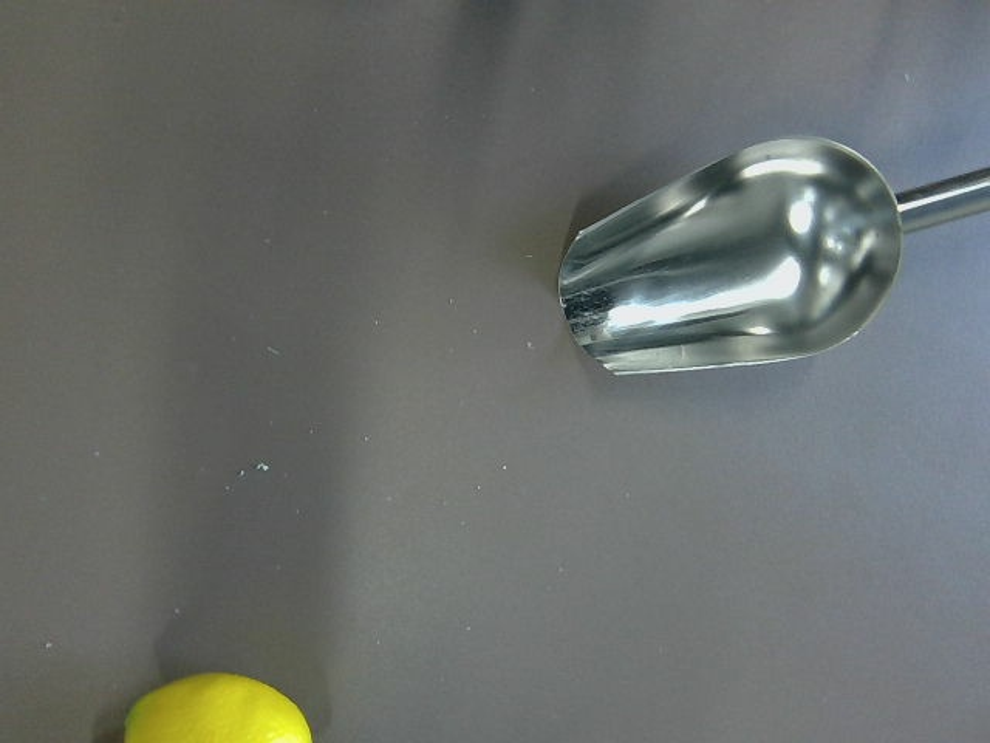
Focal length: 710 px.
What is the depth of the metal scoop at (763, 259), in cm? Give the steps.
Physical span ≈ 16.4 cm
Edge pixels: (580, 343), (916, 189)
Span in the image = √((916 - 580)² + (343 - 189)²) = 370 px
Distance from the camera = focal length · physical span / span in the image = 710 · 16.4 / 370 = 31.5 cm
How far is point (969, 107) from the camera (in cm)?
35.2
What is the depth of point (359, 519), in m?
0.357
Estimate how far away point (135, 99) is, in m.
0.328
